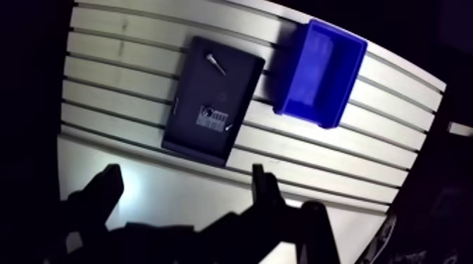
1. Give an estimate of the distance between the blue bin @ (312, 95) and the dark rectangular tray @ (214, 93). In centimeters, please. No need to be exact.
18 centimeters
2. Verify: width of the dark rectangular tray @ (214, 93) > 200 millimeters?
No
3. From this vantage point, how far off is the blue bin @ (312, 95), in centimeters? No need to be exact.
48 centimeters
